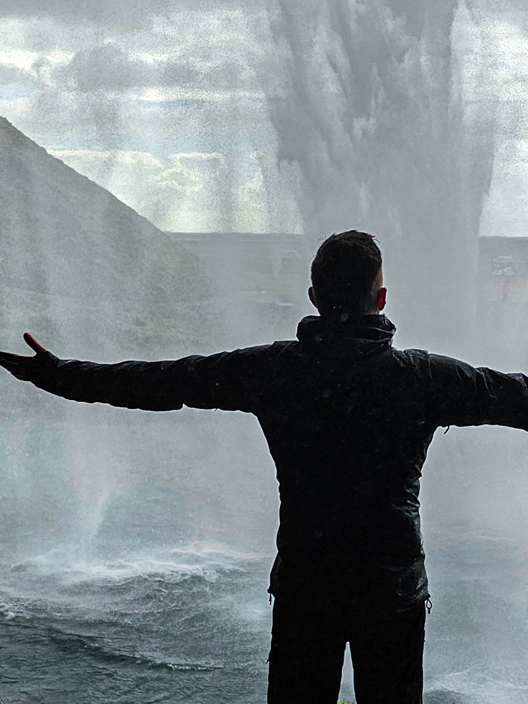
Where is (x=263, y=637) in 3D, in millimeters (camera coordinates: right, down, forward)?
(-7, 3996, 13365)

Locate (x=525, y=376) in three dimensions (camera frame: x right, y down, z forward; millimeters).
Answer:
(1210, 114, 4403)

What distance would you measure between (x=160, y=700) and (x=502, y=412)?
28.1 feet

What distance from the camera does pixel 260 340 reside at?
43149mm

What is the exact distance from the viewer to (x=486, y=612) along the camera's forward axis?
14.4 meters

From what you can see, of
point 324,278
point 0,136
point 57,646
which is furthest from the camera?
point 0,136

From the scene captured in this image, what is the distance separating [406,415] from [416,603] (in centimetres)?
84

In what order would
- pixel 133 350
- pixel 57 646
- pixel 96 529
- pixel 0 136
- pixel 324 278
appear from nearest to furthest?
pixel 324 278 < pixel 57 646 < pixel 96 529 < pixel 133 350 < pixel 0 136

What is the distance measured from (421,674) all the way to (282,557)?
2.65ft

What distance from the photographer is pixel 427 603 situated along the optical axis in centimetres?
514

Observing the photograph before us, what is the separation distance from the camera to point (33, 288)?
180 ft

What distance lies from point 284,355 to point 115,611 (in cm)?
1105

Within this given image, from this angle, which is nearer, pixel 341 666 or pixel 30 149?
pixel 341 666

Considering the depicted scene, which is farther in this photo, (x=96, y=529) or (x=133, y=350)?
(x=133, y=350)

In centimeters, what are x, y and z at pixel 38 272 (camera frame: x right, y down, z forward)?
(-1318, -463, 5823)

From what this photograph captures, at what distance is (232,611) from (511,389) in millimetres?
10938

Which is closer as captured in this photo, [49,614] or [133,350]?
[49,614]

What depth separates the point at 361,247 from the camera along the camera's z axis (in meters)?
4.30

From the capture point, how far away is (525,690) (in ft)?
37.7

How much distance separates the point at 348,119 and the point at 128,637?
17731 mm

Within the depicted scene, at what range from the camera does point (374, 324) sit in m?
4.34

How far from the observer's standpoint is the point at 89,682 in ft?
39.1

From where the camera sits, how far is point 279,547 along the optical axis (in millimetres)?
4286
